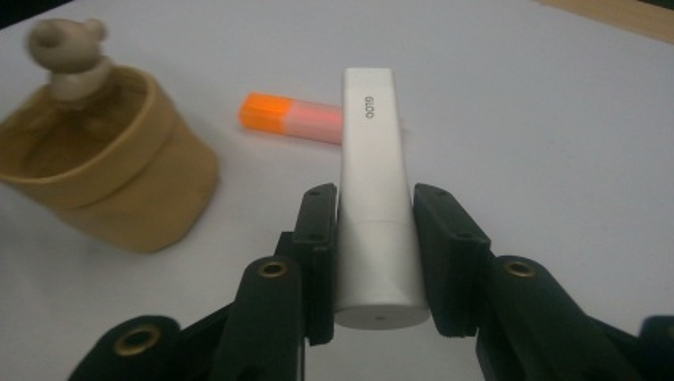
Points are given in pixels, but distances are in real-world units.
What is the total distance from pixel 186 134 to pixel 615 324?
23.5cm

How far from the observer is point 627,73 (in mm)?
262

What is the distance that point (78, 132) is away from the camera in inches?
7.28

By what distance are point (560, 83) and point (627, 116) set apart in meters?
0.049

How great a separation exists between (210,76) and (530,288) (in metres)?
0.291

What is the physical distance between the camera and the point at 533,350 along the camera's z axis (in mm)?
51

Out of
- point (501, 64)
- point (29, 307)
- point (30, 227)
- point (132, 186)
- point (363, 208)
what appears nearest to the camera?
point (363, 208)

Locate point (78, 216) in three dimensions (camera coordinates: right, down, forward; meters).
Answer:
(-0.117, 0.012, 0.155)

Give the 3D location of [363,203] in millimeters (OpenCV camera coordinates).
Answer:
(6, 3, 81)

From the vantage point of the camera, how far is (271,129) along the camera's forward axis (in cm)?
24.3

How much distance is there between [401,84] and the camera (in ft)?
0.885

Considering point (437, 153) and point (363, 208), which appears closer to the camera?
point (363, 208)

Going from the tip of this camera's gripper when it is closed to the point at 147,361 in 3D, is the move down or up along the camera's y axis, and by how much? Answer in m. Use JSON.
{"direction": "down", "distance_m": 0.019}

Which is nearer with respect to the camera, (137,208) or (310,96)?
(137,208)

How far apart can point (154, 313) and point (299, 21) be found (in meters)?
0.278

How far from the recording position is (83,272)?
195mm

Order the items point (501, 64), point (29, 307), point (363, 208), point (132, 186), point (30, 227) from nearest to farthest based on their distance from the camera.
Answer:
point (363, 208) → point (132, 186) → point (29, 307) → point (30, 227) → point (501, 64)

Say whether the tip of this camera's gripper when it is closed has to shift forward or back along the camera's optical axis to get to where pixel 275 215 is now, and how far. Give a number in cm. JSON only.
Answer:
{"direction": "forward", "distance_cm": 9.7}

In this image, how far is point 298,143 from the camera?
0.792 feet

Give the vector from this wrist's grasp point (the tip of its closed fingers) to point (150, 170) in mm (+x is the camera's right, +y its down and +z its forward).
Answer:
(-97, -16, 50)

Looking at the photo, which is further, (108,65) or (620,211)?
(620,211)

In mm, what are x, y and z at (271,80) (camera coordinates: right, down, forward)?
(-55, -90, 283)

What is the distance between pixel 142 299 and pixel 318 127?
14.5cm

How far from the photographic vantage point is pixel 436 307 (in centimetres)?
7.6

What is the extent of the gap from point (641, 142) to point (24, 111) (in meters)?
0.352

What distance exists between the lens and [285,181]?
224 millimetres

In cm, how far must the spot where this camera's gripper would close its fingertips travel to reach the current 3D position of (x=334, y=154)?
12.6
